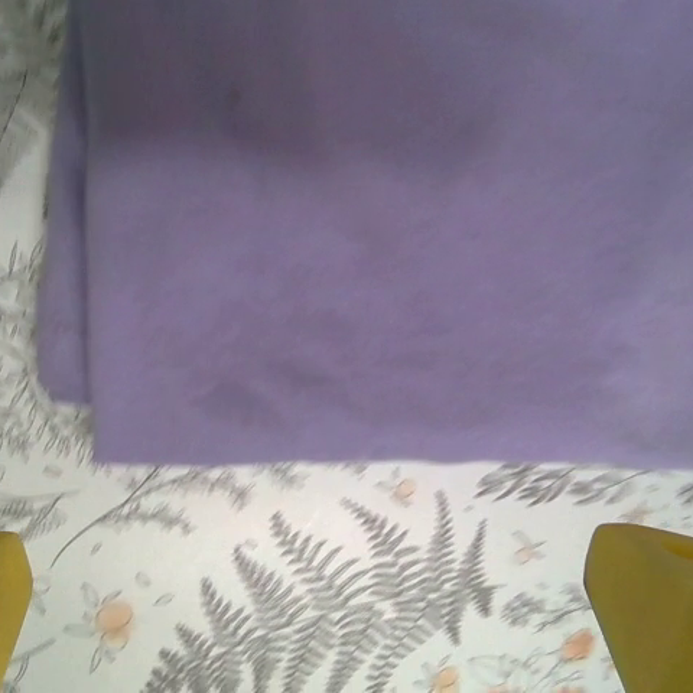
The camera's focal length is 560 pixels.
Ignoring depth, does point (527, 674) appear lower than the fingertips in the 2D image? yes
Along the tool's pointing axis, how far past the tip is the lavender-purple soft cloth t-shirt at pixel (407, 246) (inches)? 5.4 inches
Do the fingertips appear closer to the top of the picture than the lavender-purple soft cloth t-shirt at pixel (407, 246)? no
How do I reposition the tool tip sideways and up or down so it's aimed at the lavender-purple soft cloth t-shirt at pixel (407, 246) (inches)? 1.6 inches to the right / 0.5 inches up
